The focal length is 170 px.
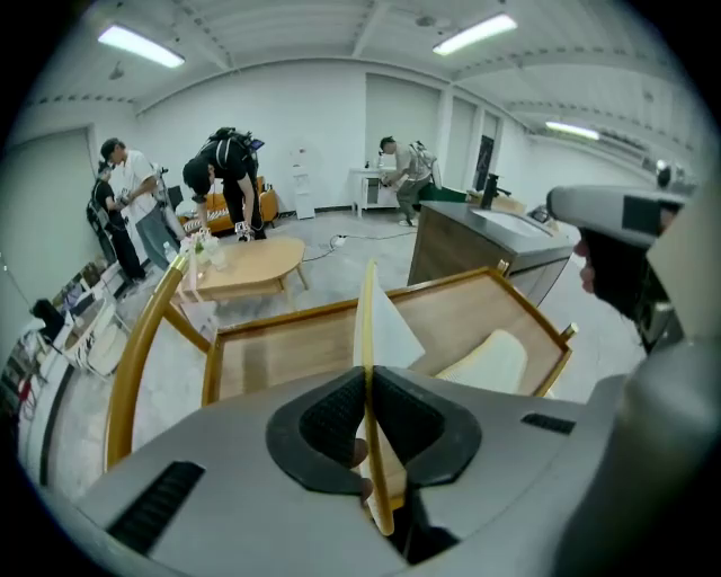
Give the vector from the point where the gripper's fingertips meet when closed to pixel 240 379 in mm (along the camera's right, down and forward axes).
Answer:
(-190, 83, 88)

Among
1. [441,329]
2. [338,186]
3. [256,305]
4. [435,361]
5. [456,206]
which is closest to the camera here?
[435,361]

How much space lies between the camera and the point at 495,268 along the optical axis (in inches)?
16.40

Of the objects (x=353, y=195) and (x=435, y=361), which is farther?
(x=353, y=195)

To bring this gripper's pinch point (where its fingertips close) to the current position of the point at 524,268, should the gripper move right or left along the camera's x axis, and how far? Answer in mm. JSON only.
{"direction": "right", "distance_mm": 482}

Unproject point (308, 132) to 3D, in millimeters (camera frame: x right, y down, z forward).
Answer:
(-894, -2402, 2057)

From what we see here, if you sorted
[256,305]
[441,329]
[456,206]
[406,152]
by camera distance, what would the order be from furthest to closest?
[406,152], [256,305], [456,206], [441,329]

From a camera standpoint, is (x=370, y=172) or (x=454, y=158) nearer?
(x=370, y=172)

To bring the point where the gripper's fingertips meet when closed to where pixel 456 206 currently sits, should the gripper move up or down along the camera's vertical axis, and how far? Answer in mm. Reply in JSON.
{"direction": "up", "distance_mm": 404}

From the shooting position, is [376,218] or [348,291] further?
[376,218]

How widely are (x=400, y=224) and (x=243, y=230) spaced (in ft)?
6.85

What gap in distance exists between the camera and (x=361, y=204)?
8.509 feet

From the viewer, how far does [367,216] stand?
108.64 inches

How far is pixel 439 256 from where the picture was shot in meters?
0.65

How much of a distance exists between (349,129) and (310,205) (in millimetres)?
1446

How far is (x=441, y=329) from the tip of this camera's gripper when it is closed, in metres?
0.21

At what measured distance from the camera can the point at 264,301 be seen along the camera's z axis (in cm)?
123.7

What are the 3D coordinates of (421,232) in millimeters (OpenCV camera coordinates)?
(256, -241, 733)

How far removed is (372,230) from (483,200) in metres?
1.69

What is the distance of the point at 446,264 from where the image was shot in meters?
0.62

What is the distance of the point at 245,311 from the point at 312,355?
124.5 cm

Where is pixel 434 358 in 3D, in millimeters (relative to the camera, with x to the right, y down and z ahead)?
(107, 114, 242)

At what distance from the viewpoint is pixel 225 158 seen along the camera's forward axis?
79.3 centimetres

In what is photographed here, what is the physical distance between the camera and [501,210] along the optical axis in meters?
0.79

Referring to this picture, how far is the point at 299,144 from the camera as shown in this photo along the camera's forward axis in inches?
84.42

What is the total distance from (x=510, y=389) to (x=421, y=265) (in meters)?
0.66

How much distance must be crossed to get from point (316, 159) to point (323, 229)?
129.4 cm
